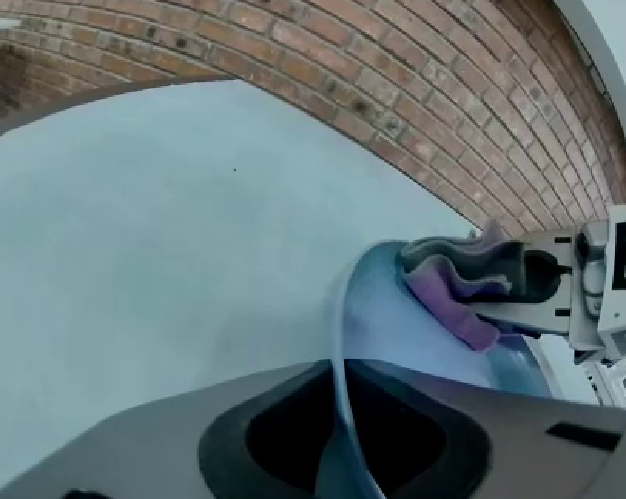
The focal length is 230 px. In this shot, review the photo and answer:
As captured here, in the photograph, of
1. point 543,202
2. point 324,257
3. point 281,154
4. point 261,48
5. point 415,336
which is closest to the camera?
point 415,336

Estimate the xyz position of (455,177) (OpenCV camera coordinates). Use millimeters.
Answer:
(428, -219, 611)

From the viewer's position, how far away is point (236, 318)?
0.119 m

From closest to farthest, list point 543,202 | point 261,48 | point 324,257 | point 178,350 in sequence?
point 178,350
point 324,257
point 261,48
point 543,202

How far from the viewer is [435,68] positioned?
440mm

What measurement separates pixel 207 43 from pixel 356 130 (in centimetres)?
45.1

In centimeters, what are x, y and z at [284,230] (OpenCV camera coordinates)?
(-2.3, -1.6, 18.8)

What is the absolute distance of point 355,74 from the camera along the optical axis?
48.0cm

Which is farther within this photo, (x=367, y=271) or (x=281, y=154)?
(x=281, y=154)

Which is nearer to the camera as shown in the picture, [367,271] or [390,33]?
[367,271]

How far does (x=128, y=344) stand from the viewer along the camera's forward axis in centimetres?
8.3

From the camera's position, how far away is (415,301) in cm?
17.7

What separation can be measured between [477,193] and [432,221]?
366mm

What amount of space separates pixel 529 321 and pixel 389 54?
608mm

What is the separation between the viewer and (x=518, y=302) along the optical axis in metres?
0.147

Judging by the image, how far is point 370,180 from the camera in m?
0.407

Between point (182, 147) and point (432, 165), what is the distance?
2.074ft

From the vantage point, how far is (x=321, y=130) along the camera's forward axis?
499 mm

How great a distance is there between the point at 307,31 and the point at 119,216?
0.586 m

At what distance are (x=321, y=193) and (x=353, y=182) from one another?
0.107 meters

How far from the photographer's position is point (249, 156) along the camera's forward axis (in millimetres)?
245

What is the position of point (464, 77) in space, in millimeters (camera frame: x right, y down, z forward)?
(379, -444, 439)

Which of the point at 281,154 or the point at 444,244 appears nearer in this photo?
the point at 444,244
